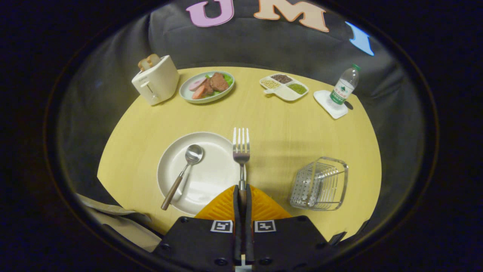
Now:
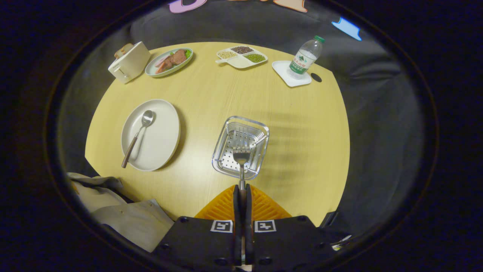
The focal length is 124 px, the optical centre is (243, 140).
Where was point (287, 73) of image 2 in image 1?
[327, 104]
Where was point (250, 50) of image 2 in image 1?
[289, 79]
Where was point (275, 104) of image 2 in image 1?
[327, 137]
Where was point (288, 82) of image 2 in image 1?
[332, 114]
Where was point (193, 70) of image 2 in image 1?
[239, 99]
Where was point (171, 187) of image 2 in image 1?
hidden
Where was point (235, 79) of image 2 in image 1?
[288, 113]
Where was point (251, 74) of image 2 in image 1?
[299, 107]
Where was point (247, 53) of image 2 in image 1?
[288, 82]
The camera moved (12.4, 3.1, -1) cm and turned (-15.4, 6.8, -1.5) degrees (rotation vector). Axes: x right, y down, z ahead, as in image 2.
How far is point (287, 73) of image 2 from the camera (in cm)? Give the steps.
Match in image 1: (327, 104)
Lens distortion: too large to triangulate
Estimated depth ≈ 35.5 cm
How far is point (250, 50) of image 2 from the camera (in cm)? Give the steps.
Match in image 1: (289, 79)
Lens distortion: too large to triangulate
Estimated depth ≈ 36.8 cm
